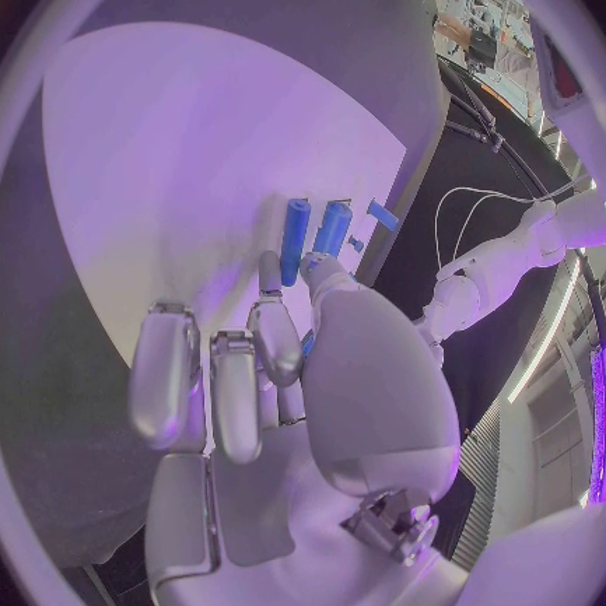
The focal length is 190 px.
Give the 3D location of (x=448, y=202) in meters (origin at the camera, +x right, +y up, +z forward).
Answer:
(0.518, 0.296, 0.519)

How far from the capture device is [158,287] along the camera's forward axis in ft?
0.267

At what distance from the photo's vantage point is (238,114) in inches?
2.67

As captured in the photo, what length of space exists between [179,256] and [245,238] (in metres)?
0.042

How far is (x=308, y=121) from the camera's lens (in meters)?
0.098

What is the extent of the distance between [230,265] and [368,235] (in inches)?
11.05

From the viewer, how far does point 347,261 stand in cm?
28.8

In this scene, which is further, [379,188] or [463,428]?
[463,428]

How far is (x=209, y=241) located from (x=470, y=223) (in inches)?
31.36

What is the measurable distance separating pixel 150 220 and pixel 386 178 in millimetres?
295

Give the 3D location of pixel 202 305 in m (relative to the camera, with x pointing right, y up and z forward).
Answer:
(-0.066, -0.001, 0.113)

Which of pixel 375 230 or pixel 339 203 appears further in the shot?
pixel 375 230

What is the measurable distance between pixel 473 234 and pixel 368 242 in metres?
0.517

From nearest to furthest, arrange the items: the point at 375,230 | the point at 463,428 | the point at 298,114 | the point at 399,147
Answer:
the point at 298,114 → the point at 399,147 → the point at 375,230 → the point at 463,428

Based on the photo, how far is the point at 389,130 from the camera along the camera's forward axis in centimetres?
18.1

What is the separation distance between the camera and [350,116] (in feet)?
0.400

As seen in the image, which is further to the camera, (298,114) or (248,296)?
(248,296)

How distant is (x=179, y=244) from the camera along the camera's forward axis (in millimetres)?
80

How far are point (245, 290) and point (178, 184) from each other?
85mm

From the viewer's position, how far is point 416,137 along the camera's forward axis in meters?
0.268

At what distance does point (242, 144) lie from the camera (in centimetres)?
7.9

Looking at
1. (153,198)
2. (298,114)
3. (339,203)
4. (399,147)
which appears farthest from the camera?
(399,147)

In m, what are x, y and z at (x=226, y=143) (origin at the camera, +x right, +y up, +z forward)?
(-0.036, 0.060, 0.072)
